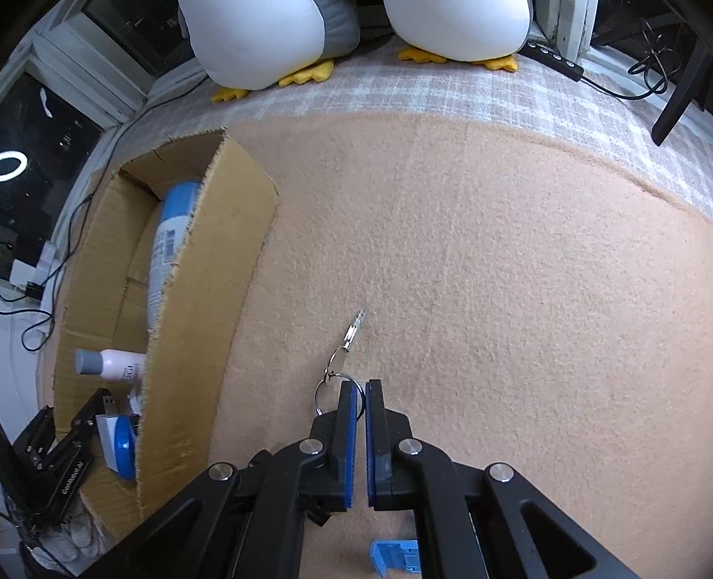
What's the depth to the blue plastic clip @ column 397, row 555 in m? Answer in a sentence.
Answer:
The depth is 0.095 m.
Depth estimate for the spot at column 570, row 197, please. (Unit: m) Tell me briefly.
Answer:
About 0.135 m from the camera.
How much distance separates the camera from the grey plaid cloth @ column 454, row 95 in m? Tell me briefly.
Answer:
0.179 m.
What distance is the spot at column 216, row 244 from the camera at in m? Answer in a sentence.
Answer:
Its depth is about 0.131 m.
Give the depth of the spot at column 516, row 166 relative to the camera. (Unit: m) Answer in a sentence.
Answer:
I'd say 0.149 m.
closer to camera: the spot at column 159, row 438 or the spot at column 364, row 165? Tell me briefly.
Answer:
Looks like the spot at column 159, row 438.
